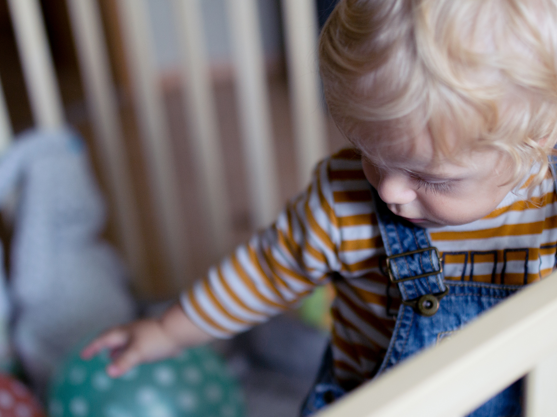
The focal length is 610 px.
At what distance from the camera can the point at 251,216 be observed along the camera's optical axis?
1.76 metres

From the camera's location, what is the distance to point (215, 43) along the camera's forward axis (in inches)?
117

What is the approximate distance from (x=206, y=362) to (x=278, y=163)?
4.29 feet

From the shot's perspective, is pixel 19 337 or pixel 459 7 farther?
pixel 19 337

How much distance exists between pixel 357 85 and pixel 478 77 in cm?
7

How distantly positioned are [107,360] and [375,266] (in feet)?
1.46

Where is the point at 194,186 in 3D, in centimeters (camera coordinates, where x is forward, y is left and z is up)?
(204, 28, 7)

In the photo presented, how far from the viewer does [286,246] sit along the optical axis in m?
0.56

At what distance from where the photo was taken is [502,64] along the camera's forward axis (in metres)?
0.35

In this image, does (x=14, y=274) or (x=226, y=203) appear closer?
(x=14, y=274)

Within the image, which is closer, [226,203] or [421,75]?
[421,75]

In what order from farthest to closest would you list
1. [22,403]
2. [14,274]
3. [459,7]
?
1. [14,274]
2. [22,403]
3. [459,7]

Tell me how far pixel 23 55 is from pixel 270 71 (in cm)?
200

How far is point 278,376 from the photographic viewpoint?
1137 millimetres

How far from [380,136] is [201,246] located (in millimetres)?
1293

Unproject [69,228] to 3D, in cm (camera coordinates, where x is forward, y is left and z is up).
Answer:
(111, 38, -4)

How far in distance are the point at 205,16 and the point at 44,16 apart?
0.99 meters

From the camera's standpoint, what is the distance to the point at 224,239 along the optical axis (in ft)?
4.19

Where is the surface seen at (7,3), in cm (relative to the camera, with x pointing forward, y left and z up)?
(350, 155, 117)

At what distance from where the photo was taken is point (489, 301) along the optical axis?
1.62 ft

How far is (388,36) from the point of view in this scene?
1.20ft

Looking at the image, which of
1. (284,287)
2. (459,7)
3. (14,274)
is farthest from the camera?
(14,274)

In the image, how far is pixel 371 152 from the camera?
41 centimetres
